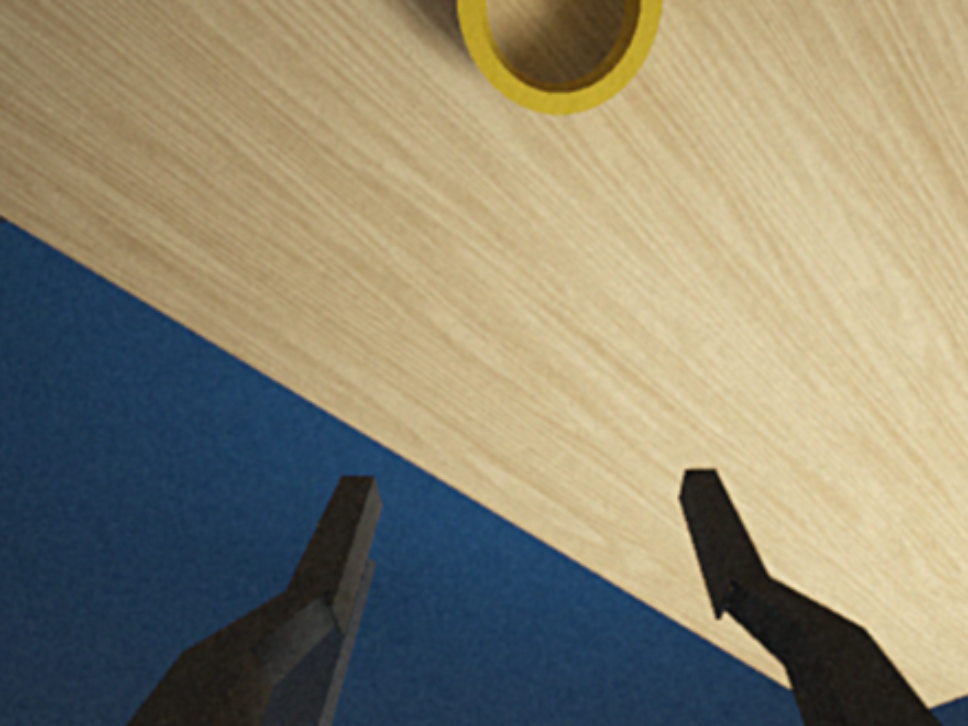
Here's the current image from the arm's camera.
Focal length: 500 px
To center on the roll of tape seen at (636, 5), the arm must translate right.
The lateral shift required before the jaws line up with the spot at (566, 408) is 2.8 cm right.
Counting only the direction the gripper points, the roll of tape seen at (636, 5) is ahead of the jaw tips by 20.8 cm.
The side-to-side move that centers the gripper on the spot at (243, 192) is 18.3 cm left.
